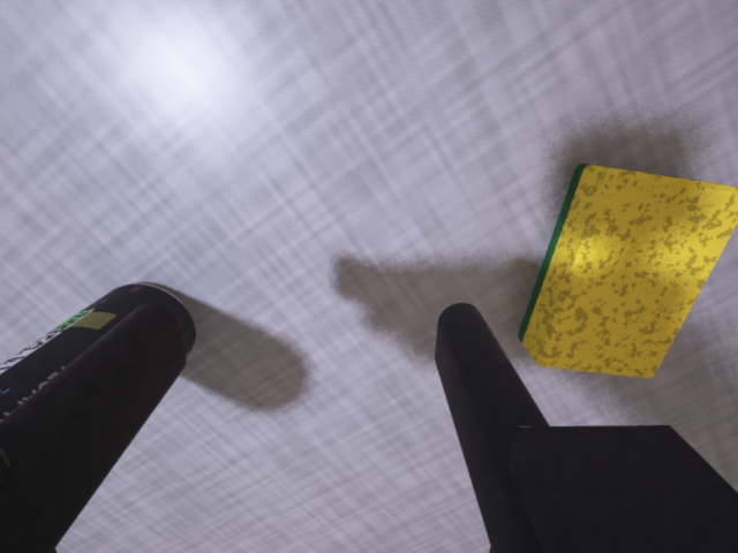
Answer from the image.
distance camera to the sponge at [624, 269]: 16.7cm
viewer distance to pixel [720, 28]: 15.5cm
pixel [449, 442] distance from viewpoint: 24.7cm
pixel [400, 184] depth: 17.9cm
pixel [2, 304] z-depth: 20.3cm
